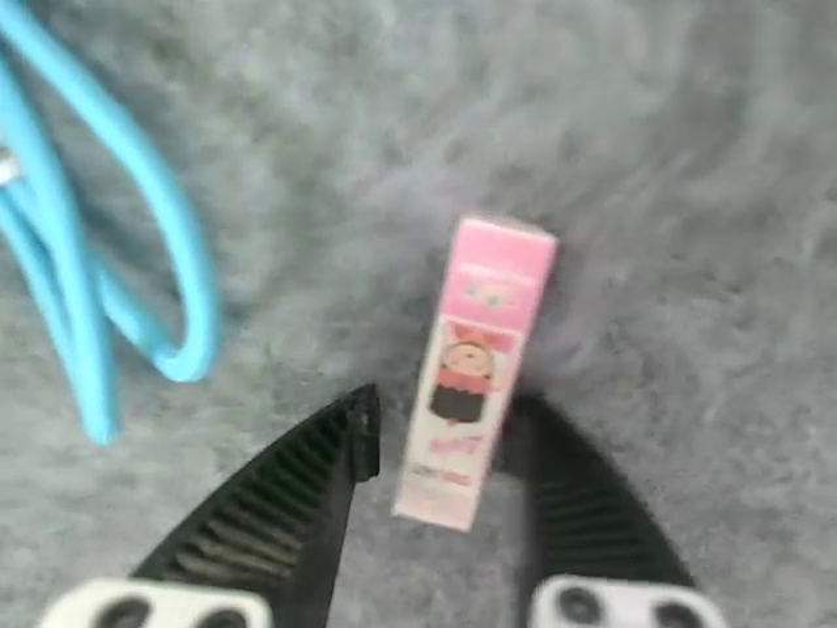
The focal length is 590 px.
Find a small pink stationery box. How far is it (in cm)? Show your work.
Pixel: (478, 327)
Endpoints: (425, 360), (514, 383)
Apparent span = sqrt((514 - 425)^2 + (383 - 360)^2) = 92 px
Actual span: about 1.7 cm
Distance = focal length * actual span / apparent span = 590 * 1.7 / 92 = 10.9 cm
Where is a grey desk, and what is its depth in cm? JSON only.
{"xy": [679, 198], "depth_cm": 11.4}
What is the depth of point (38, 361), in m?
0.12
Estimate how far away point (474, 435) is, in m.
0.11
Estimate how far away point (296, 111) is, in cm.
10.8
